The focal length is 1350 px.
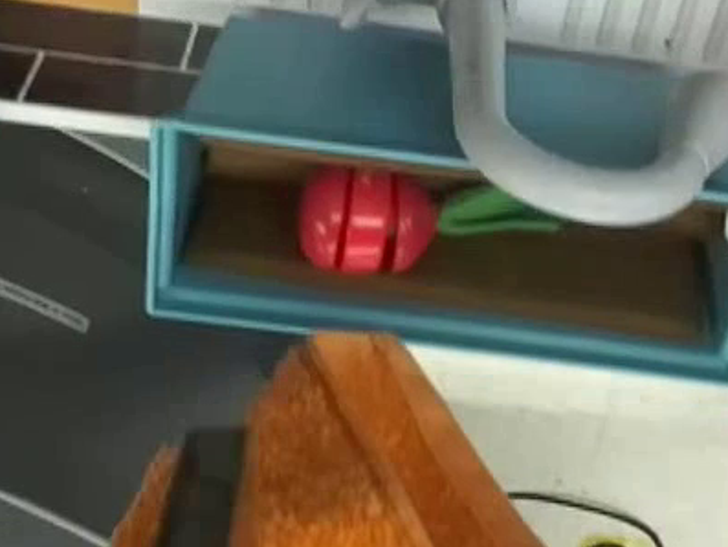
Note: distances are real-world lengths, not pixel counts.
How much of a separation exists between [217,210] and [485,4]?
153 millimetres

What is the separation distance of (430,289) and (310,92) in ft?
0.333

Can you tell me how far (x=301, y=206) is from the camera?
614mm

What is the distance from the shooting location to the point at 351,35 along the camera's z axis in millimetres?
642

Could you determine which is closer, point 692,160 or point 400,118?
point 692,160

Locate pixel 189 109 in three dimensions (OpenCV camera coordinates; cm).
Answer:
(-7.1, -6.7, 55.4)

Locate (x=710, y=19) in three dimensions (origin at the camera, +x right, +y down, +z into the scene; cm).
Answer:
(17.1, -12.5, 66.5)

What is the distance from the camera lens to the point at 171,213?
0.579m

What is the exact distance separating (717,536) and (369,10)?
0.894m

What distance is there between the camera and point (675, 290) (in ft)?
2.029

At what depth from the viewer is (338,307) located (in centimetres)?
59.0

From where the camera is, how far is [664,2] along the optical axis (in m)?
0.662

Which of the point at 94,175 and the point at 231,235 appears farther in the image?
the point at 94,175

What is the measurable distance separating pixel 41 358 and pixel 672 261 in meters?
0.333

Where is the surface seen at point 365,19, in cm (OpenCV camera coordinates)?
(0.1, -12.2, 65.6)

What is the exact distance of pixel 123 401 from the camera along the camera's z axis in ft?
2.342

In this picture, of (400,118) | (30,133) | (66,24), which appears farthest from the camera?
(30,133)

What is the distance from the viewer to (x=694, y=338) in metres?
0.599

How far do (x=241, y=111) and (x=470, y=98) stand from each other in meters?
0.098

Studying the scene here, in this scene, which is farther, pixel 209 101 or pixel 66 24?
pixel 66 24

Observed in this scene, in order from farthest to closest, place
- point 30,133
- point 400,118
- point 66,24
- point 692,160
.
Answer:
point 30,133
point 66,24
point 400,118
point 692,160

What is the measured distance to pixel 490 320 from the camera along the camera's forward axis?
1.950ft

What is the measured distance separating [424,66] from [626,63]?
12.0 cm
